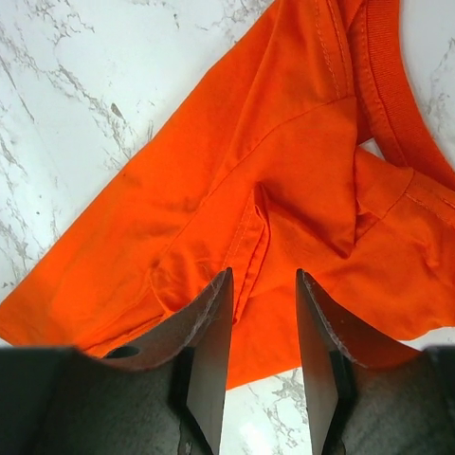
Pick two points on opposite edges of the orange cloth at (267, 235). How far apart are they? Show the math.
Actual size ≈ 22.4 cm
Edge pixels: (225, 55), (298, 364)
Size in pixels = √((298 - 225)² + (364 - 55)²) = 318 px
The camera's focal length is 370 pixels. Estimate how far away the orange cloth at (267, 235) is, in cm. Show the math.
Depth = focal length · actual size / size in pixels = 370 · 22.4 / 318 = 26.1 cm
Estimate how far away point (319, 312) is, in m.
0.099
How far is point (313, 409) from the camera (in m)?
0.104
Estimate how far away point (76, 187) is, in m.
0.359
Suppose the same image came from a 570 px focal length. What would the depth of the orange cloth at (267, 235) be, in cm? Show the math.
Depth = focal length · actual size / size in pixels = 570 · 22.4 / 318 = 40.2 cm
